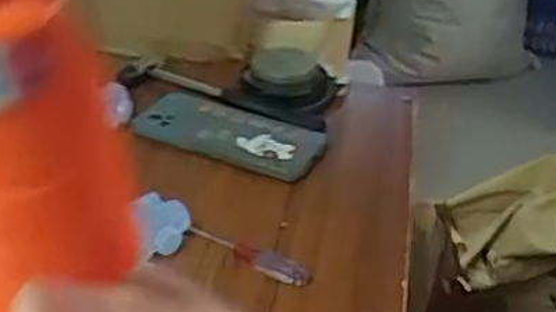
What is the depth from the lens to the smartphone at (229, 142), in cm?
68.4
